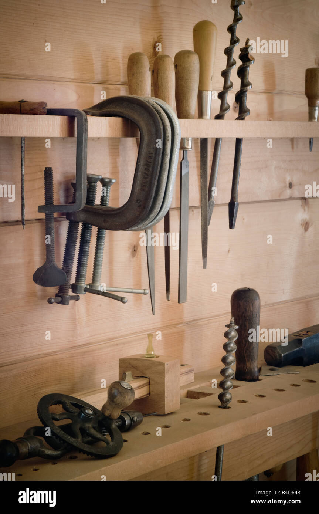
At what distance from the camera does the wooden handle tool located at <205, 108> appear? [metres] 1.048 metres.
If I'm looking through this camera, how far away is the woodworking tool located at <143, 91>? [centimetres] 99.8 centimetres.
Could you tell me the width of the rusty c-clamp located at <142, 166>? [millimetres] 102 millimetres.
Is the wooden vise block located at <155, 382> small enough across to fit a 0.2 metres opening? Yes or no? Yes.
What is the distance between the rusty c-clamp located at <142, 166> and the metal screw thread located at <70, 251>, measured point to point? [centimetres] 13.9 centimetres.
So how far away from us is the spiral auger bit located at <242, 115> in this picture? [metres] 1.086 metres.
